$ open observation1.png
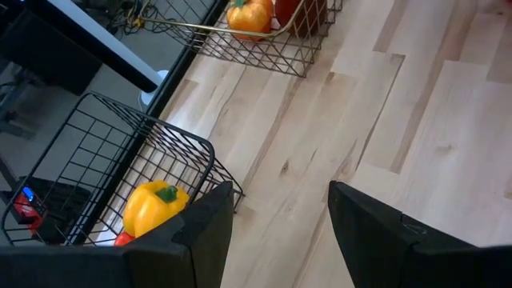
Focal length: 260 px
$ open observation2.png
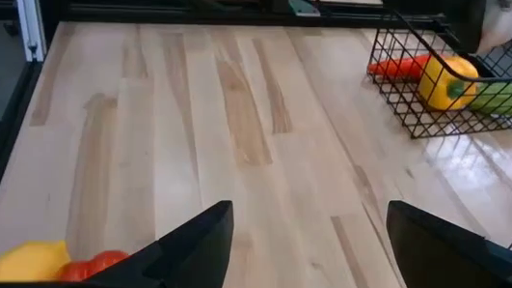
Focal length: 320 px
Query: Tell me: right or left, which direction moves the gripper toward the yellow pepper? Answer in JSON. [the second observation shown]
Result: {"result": "right"}
